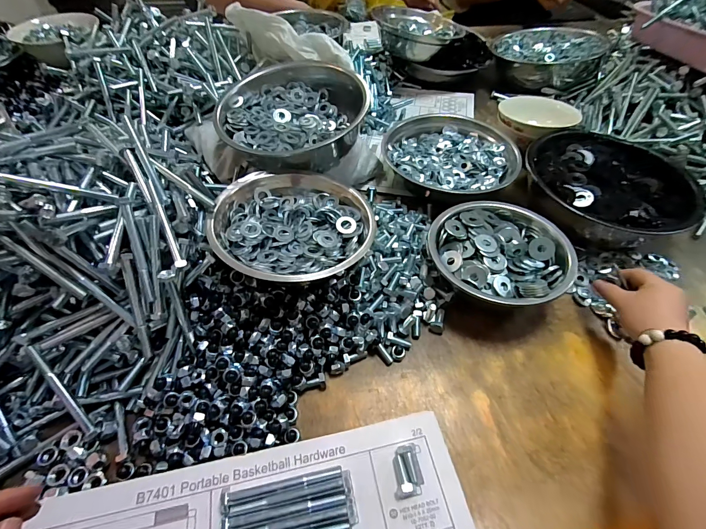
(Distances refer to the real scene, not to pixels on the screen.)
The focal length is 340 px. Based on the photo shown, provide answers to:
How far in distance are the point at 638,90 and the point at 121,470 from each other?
1008mm

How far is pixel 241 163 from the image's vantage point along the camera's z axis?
515 millimetres

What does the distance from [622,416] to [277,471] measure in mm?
365

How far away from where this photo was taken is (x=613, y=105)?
2.276 ft

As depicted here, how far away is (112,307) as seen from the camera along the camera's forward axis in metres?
0.345

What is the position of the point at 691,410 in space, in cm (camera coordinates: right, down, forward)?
(27.7, 12.0, 27.7)

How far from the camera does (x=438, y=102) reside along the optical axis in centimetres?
78.2

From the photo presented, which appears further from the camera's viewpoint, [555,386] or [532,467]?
[555,386]

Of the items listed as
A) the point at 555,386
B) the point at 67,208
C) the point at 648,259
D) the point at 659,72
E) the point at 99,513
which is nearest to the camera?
the point at 99,513

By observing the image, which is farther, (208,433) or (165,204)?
(165,204)

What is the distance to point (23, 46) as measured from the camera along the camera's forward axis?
627 millimetres

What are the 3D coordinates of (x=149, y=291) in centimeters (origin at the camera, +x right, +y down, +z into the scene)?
(-20.3, 2.7, 33.8)

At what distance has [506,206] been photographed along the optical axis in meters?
0.483

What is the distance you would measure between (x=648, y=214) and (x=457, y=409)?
389mm

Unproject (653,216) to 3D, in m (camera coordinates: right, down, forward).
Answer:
(0.418, -0.067, 0.471)

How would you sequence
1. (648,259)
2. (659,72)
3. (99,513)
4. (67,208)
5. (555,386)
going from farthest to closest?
(659,72), (648,259), (555,386), (67,208), (99,513)

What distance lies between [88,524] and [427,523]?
0.288 meters

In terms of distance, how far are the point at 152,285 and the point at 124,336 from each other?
0.198 feet

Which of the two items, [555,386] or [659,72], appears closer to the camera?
[555,386]

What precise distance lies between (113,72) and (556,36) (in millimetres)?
984

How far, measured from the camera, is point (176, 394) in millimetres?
350

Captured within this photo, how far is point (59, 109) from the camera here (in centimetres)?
58.4

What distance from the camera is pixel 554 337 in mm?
426
